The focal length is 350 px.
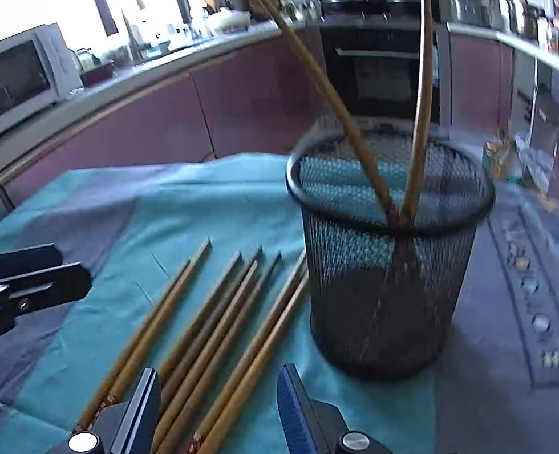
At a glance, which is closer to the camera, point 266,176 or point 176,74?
point 266,176

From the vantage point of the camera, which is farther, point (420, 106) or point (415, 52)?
point (415, 52)

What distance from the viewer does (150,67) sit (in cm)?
91.5

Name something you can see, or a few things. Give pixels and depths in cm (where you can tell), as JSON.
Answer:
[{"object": "microwave", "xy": [3, 85], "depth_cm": 64.5}, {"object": "black mesh cup", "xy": [388, 267]}]

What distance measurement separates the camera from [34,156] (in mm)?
597

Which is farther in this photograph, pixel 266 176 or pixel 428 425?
pixel 266 176

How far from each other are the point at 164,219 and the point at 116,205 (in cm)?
7.3

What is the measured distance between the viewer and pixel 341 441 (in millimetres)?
74

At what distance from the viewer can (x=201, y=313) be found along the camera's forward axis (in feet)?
0.695

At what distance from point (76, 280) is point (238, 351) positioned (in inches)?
3.91

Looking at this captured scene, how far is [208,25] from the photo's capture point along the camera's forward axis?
186.4 centimetres

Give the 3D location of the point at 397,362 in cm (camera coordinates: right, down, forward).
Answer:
(6.1, 6.3, 15.7)

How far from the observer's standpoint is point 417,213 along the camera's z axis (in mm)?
166

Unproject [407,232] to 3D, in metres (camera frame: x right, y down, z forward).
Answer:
(0.042, 0.001, 0.109)

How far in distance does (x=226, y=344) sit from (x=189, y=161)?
101.1 centimetres

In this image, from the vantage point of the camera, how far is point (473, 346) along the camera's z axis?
172 millimetres

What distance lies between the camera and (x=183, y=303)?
228 millimetres

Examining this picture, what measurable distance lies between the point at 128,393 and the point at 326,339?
0.389 feet
